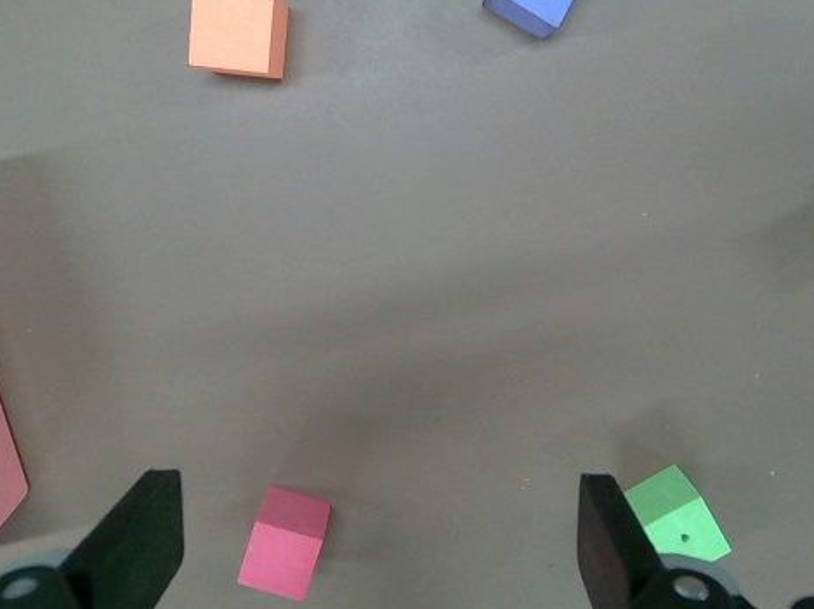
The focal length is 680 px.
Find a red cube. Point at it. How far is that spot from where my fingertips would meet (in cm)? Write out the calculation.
Where the fingertips would meet: pixel (383, 488), depth ≈ 16.4 cm
Red cube: pixel (285, 543), depth ≈ 55.4 cm
Forward = object depth − fingertip depth = 55.4 − 16.4 = 39.0 cm
Right of the fingertips ≈ -10.6 cm
Down from the fingertips ≈ 19.4 cm
Straight-line distance = √(forward² + right² + down²) = √(39.0² + (-10.6)² + 19.4²) = 44.8 cm
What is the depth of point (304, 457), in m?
0.61
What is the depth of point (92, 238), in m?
0.57
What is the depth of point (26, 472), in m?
0.60
